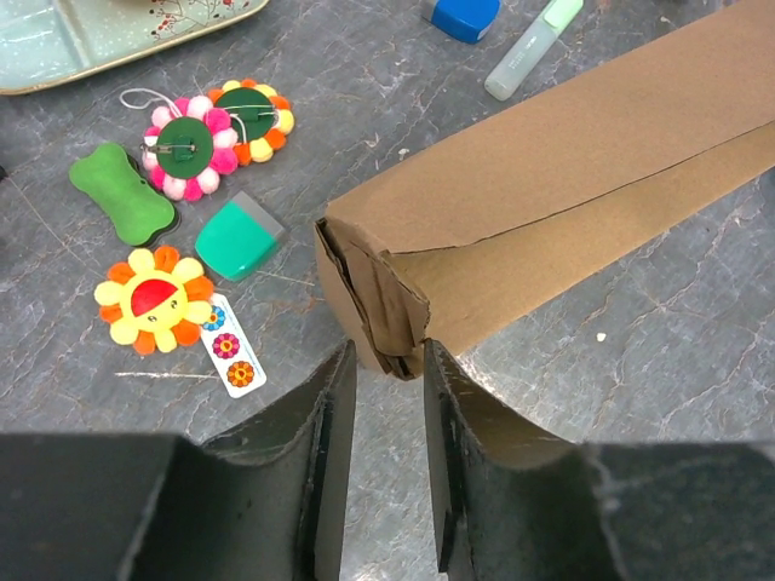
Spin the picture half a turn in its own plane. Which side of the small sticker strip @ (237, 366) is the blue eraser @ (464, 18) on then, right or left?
Left
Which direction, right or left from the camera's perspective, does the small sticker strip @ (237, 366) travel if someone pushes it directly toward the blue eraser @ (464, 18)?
Right
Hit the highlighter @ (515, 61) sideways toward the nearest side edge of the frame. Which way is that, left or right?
Right
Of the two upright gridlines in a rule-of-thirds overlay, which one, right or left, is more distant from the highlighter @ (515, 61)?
Left
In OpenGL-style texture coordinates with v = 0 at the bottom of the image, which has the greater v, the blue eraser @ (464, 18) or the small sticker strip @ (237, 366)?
The blue eraser
